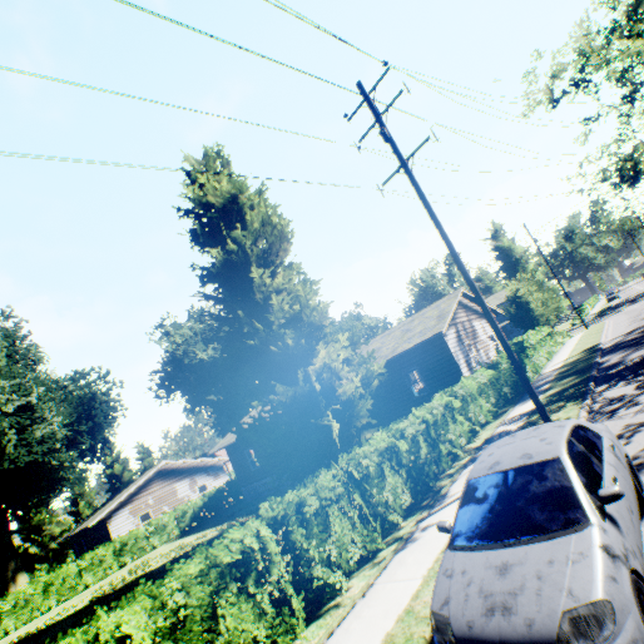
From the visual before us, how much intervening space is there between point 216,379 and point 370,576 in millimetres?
38534

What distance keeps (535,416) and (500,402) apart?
4.50 m

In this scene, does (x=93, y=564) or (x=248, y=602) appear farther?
(x=93, y=564)

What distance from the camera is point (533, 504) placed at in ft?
14.3

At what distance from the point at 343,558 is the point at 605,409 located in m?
8.56

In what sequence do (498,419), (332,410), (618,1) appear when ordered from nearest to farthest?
1. (498,419)
2. (332,410)
3. (618,1)

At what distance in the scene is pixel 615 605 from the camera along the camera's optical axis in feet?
10.2

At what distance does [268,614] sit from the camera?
631cm

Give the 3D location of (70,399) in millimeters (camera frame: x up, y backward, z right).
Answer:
(-6873, -36141, -22165)

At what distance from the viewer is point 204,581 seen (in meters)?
5.99

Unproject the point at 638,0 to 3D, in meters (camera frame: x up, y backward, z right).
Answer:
(17.92, -22.21, 17.68)

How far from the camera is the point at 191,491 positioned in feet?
116

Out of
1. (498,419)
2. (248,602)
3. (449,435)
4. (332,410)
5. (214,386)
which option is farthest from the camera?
(214,386)

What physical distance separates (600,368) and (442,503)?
38.9 feet

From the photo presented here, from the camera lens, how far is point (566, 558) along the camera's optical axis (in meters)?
3.56

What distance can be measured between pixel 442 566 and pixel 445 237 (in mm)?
8927

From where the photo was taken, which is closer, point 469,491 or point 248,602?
point 469,491

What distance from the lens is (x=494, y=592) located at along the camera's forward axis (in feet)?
12.0

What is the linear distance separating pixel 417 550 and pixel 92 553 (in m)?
27.1

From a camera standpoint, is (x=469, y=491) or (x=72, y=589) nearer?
(x=469, y=491)

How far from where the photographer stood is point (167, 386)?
4432 centimetres

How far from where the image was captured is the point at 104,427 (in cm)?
3957

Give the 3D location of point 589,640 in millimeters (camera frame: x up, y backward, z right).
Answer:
(-2504, -3001, 2097)
